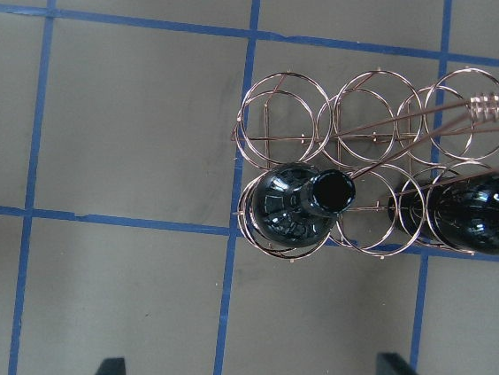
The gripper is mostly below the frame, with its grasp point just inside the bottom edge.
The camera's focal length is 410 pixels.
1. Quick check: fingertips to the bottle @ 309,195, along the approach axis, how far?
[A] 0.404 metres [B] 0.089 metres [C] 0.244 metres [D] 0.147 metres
B
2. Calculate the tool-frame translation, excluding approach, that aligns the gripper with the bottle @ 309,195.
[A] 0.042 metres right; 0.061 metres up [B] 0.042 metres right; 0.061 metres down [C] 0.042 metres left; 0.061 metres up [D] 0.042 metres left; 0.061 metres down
A
